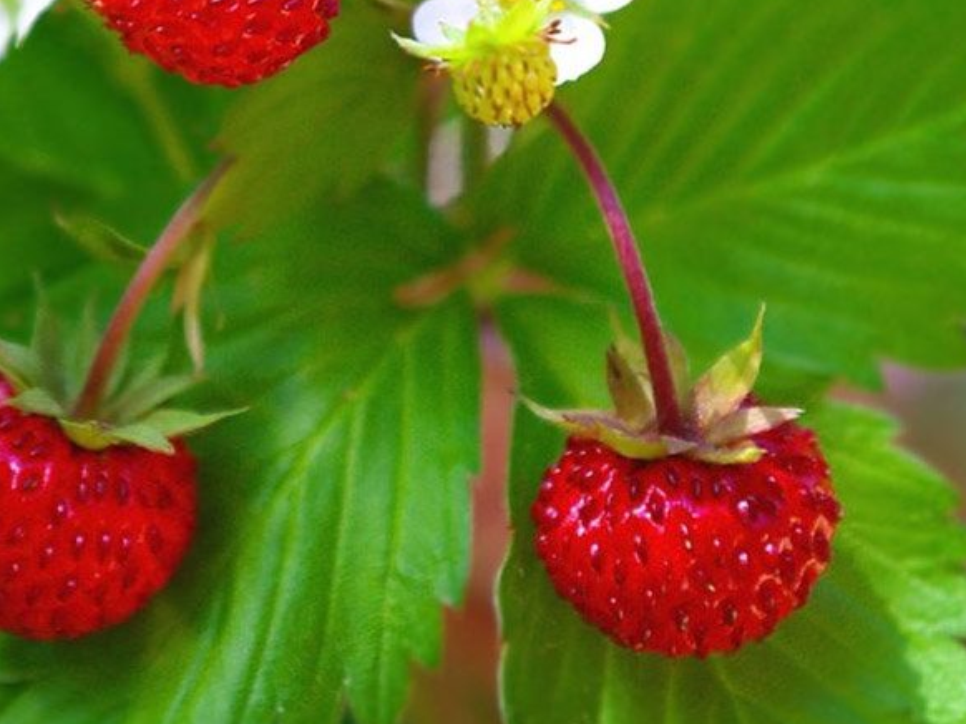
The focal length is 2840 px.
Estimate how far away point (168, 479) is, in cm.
13.6
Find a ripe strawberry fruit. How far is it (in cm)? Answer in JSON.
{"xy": [39, 515], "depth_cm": 13.2}
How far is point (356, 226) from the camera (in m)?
0.15
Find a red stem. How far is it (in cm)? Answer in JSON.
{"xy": [628, 268], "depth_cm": 12.9}
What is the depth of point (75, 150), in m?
0.16
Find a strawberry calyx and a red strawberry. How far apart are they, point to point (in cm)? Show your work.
Strawberry calyx: at (65, 382), depth ~ 13.7 cm
Red strawberry: at (686, 540), depth ~ 12.9 cm
Gap across the image ~ 3.0 cm
Depth gap = 13.7 - 12.9 = 0.8 cm
Total distance = sqrt(gap across the image**2 + depth gap**2) = sqrt(3.0**2 + 0.8**2) = 3.1 cm
